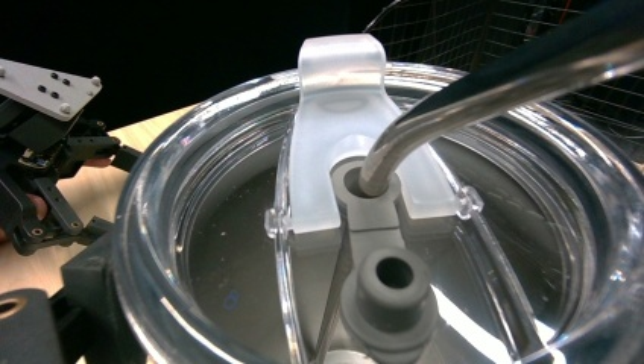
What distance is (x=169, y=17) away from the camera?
1091 millimetres

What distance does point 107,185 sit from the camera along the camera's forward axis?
332 mm

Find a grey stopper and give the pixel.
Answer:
(391, 291)

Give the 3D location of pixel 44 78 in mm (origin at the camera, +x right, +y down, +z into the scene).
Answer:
(-187, -70, 221)

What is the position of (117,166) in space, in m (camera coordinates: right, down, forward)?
(-0.197, -0.015, 0.317)

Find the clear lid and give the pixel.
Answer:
(228, 251)

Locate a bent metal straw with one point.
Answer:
(486, 87)

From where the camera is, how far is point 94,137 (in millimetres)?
298

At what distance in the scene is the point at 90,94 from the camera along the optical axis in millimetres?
243

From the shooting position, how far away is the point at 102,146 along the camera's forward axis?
0.976ft

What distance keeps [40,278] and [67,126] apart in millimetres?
123

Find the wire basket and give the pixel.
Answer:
(517, 31)

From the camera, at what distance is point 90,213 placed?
0.303m

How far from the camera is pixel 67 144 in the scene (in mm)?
264

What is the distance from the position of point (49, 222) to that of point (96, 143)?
0.089 m

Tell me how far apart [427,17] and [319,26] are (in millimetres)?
472

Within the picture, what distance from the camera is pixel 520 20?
4.922 feet
